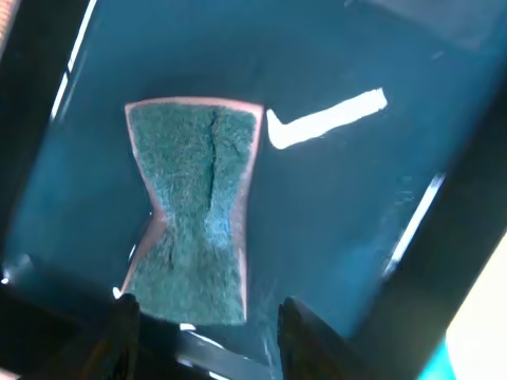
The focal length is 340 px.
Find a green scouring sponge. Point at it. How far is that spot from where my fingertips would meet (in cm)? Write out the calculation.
Where the fingertips would meet: pixel (207, 312), depth ≈ 9.5 cm
Green scouring sponge: pixel (188, 201), depth ≈ 13.2 cm
Forward = object depth - fingertip depth = 13.2 - 9.5 = 3.7 cm
Right of the fingertips ≈ -0.8 cm
Down from the fingertips ≈ -3.0 cm
Total distance = √(forward² + right² + down²) = √(3.7² + (-0.8)² + (-3.0)²) = 4.8 cm
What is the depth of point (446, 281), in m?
0.135
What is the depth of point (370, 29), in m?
0.142
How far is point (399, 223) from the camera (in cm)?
15.6
